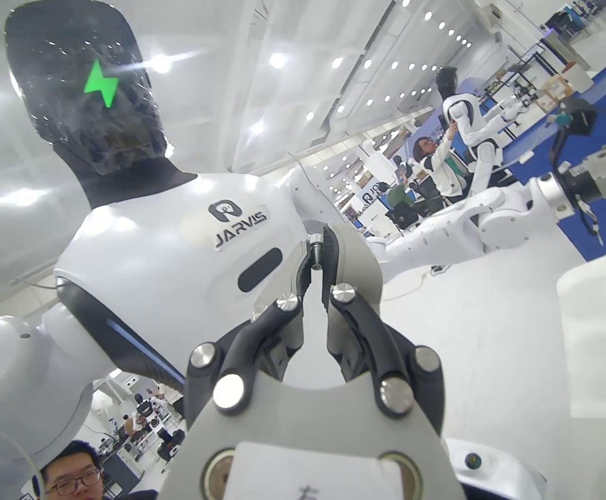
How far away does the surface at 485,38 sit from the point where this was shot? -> It's 560.8 cm away.
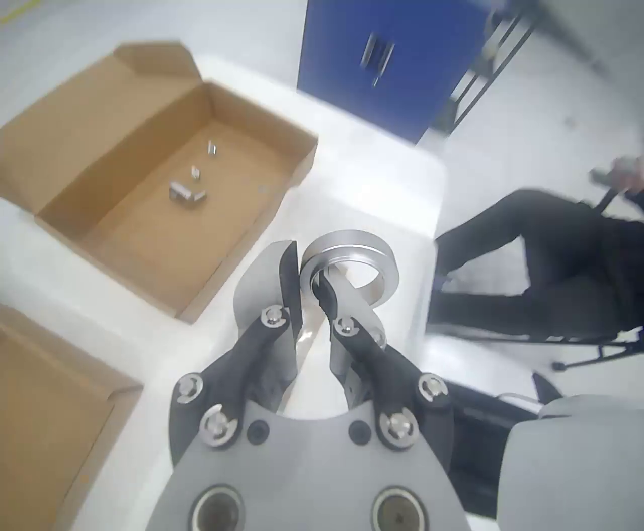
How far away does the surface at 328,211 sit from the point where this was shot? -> It's 40.6 cm away.
